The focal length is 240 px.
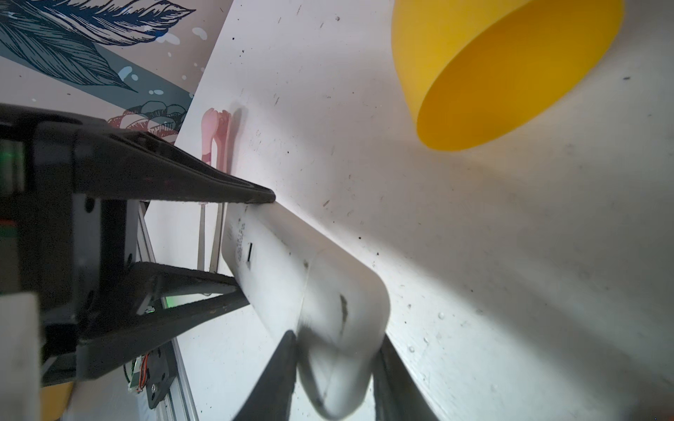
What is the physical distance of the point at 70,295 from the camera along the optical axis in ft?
0.299

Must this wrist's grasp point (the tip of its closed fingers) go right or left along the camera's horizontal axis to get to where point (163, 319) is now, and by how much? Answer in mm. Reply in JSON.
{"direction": "left", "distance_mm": 83}

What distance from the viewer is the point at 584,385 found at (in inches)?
4.20

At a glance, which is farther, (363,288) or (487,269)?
(487,269)

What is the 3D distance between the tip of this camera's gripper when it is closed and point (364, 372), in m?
0.020

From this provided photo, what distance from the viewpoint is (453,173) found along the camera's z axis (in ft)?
0.517

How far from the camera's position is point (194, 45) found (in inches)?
19.45

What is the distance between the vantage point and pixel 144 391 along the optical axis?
0.363 metres

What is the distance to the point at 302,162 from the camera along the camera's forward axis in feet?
0.815

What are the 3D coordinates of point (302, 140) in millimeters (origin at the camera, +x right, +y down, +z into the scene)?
(-36, -67, 255)

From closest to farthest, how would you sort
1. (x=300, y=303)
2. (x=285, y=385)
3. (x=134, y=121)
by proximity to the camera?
(x=285, y=385) < (x=300, y=303) < (x=134, y=121)

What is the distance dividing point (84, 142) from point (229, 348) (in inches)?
9.97

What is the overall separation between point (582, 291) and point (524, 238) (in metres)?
0.031

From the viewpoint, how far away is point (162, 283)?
0.146 m

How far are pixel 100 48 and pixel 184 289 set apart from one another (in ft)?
1.704

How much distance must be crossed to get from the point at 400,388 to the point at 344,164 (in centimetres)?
17.0

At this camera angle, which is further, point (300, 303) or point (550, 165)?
point (550, 165)

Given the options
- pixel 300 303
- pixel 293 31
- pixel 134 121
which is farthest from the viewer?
pixel 134 121

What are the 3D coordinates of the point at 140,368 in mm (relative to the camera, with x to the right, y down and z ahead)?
(-300, 232, 362)

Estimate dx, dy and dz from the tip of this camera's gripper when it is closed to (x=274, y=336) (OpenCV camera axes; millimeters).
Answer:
(-27, 6, 14)

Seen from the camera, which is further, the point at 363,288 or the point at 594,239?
the point at 594,239

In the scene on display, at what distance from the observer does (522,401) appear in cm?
11.8

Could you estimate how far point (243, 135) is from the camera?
1.086 ft

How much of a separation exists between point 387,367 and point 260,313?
0.071 meters

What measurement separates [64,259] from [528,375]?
20.9 centimetres

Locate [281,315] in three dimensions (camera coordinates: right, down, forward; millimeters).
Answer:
(-24, 45, 103)

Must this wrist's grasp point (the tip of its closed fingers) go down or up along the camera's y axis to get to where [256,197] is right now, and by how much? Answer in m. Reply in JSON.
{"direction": "up", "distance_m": 0.055}
